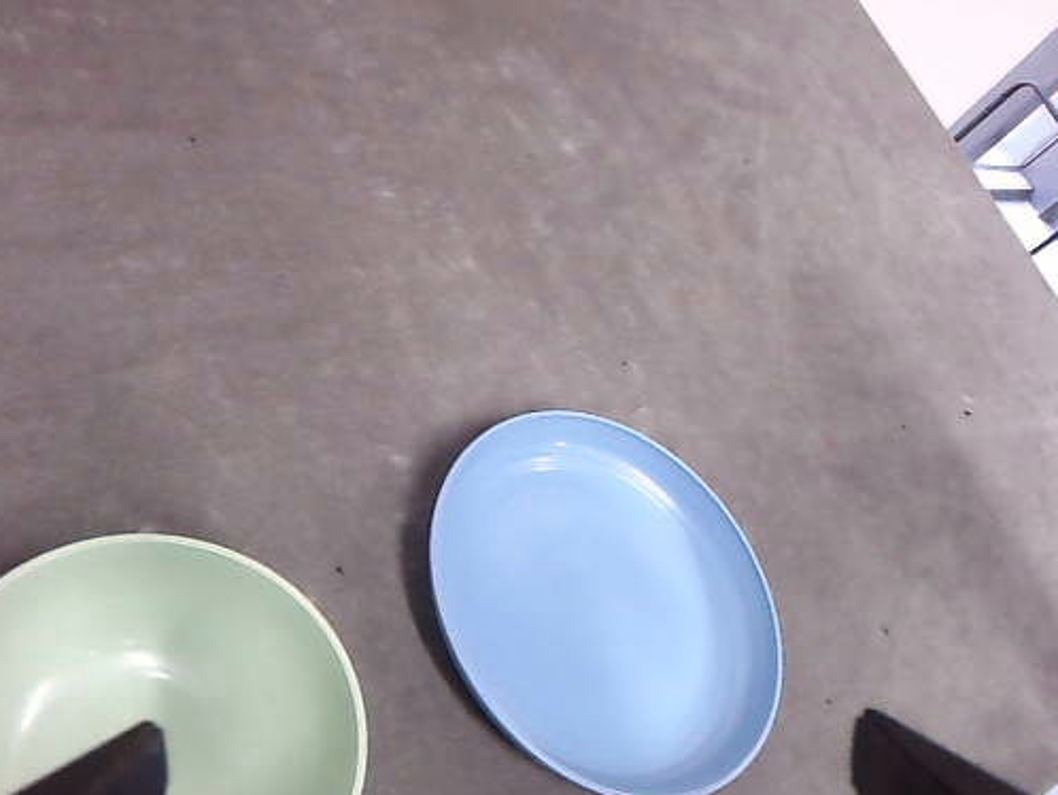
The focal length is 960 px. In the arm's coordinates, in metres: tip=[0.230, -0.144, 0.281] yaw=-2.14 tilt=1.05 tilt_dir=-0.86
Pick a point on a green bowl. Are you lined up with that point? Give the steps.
Green bowl: at (234, 745)
Spot straight below the gripper: below the picture
Gap right in the picture ~ 0.006 m
Gap up in the picture ~ 0.093 m
Picture right, in the arm's axes = (cos(yaw), sin(yaw)) = (cos(-2.14), sin(-2.14)) = (-0.539, -0.842)
Picture up, in the arm's axes = (-sin(yaw), cos(yaw)) = (0.842, -0.539)
Move = gap right * picture right + gap up * picture up = 0.006 * (-0.539, -0.842) + 0.093 * (0.842, -0.539) = (0.075, -0.055) m
New position = tip + move = (0.230, -0.144) + (0.075, -0.055) = (0.305, -0.199) m
Distance to move = sqrt(0.075**2 + (-0.055)**2) = 0.093 m
Lined up (within 0.02 m)? 0.093 >= 0.02, so no
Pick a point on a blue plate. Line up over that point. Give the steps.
Blue plate: at (604, 602)
Spot straight below the gripper: below the picture
Gap right in the picture ~ 0.172 m
Gap up in the picture ~ 0.195 m
Picture right, in the arm's axes = (cos(yaw), sin(yaw)) = (cos(-2.14), sin(-2.14)) = (-0.539, -0.842)
Picture up, in the arm's axes = (-sin(yaw), cos(yaw)) = (0.842, -0.539)
Move = gap right * picture right + gap up * picture up = 0.172 * (-0.539, -0.842) + 0.195 * (0.842, -0.539) = (0.071, -0.250) m
New position = tip + move = (0.230, -0.144) + (0.071, -0.250) = (0.301, -0.394) m
Distance to move = sqrt(0.071**2 + (-0.250)**2) = 0.260 m
Lined up to begin with (within 0.02 m)? 0.260 >= 0.02, so no
